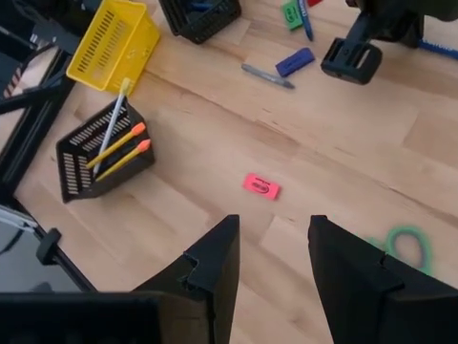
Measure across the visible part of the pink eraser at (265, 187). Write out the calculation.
Real span ≈ 5.0 cm
Endpoints: (244, 179), (279, 193)
Span in the image = √((279 - 244)² + (193 - 179)²) = 38 px
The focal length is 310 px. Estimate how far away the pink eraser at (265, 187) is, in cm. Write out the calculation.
Depth = focal length × real span / span in the image = 310 × 5.0 / 38 = 40.8 cm
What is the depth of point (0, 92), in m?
2.39
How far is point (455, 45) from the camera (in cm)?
34.0
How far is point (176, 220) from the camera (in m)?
0.44
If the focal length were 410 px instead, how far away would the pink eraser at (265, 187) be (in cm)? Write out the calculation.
Depth = focal length × real span / span in the image = 410 × 5.0 / 38 = 53.9 cm
